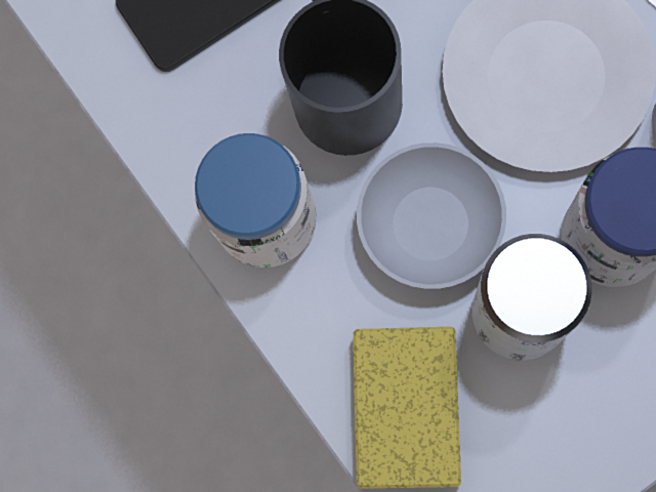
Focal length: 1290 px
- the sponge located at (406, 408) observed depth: 85.5 centimeters.
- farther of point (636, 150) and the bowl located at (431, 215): The bowl located at (431, 215).
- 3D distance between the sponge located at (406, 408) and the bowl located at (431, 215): 13.8 centimeters.
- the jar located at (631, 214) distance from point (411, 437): 20.8 centimeters.
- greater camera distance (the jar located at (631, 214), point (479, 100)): Point (479, 100).
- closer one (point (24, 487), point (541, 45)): Point (541, 45).
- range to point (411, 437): 85.2 centimeters.
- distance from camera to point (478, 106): 90.5 centimeters.
